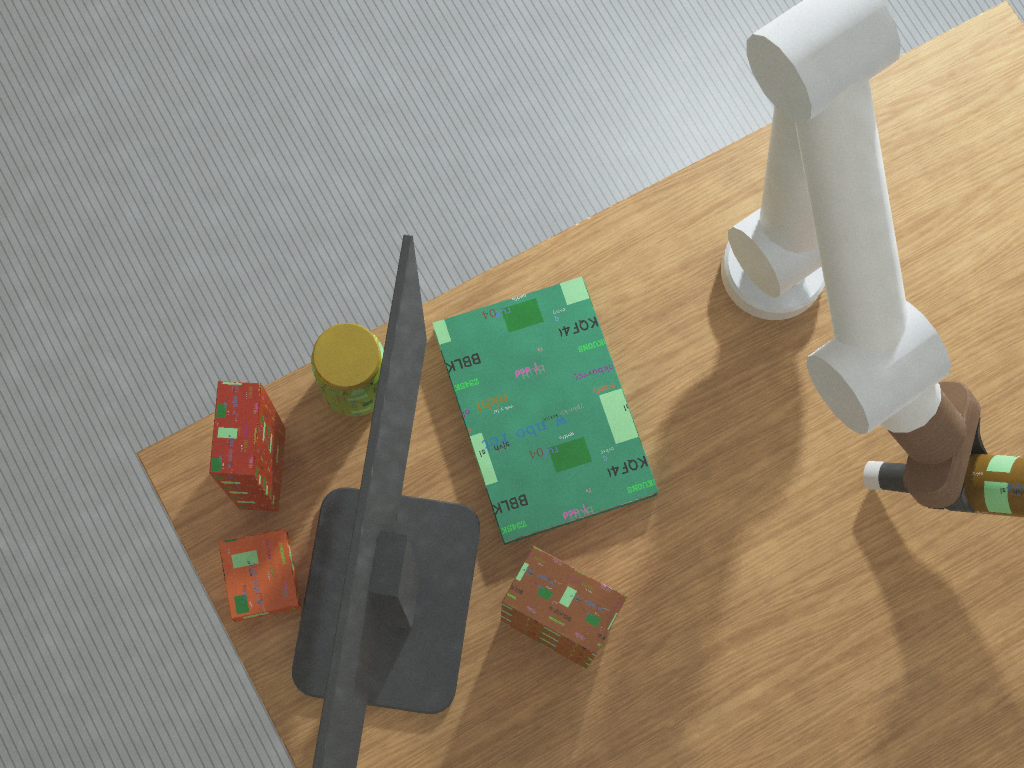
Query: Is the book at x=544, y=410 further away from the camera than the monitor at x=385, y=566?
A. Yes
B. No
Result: A.
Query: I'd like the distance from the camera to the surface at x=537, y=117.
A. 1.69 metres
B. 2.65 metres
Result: B.
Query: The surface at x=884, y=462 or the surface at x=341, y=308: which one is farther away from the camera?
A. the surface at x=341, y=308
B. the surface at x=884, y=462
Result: A.
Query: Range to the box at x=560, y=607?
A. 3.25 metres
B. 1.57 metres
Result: B.
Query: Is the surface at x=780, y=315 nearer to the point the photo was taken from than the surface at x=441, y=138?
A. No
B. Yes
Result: B.
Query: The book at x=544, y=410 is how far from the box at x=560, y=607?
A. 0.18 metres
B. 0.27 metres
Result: B.
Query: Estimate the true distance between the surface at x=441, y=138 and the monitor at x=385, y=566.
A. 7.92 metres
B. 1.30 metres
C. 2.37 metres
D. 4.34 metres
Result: B.
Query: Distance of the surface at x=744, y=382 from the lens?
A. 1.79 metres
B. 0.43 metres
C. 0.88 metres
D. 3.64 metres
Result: A.
